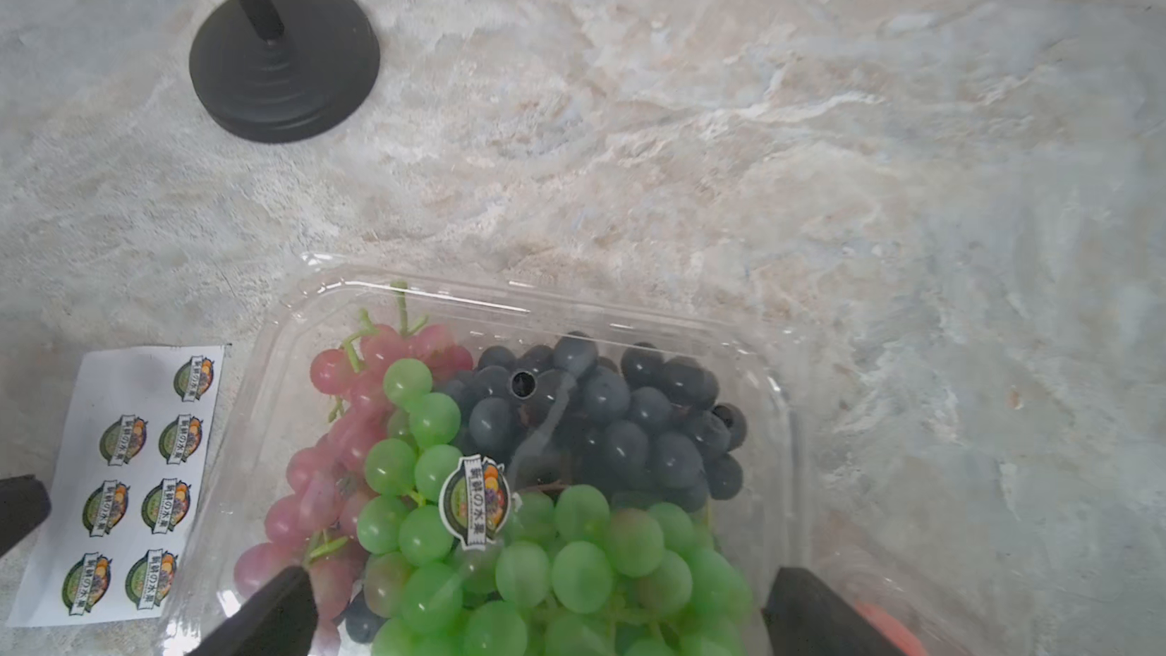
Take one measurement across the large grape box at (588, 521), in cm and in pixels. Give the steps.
Real size ≈ 28.8 cm
Edge pixels: (212, 470), (808, 551)
Apparent size = √((808 - 212)² + (551 - 470)²) = 601 px
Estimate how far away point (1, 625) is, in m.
0.213
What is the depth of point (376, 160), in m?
0.290
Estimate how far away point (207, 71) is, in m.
0.292
